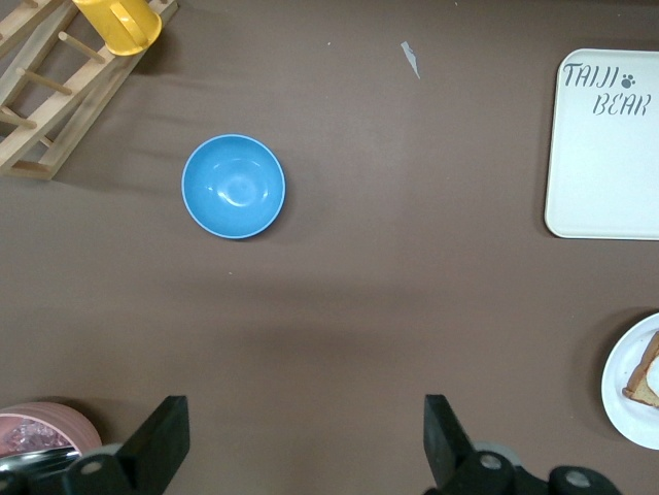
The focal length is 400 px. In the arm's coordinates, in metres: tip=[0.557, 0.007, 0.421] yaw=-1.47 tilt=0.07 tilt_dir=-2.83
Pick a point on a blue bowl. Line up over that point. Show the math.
Blue bowl: at (232, 183)
Spot straight below the gripper: (321, 250)
Error right in the image ~ -0.123 m
Error up in the image ~ 0.098 m
Image right, in the arm's axes = (cos(yaw), sin(yaw)) = (cos(-1.47), sin(-1.47)) = (0.101, -0.995)
Image up, in the arm's axes = (-sin(yaw), cos(yaw)) = (0.995, 0.101)
Move = error right * image right + error up * image up = -0.123 * (0.101, -0.995) + 0.098 * (0.995, 0.101) = (0.085, 0.132) m
Goal = tip + move = (0.557, 0.007) + (0.085, 0.132) = (0.642, 0.139) m
Length of the move = sqrt(0.085**2 + 0.132**2) = 0.157 m
Lined up before the move (within 0.02 m)? 0.157 >= 0.02, so no
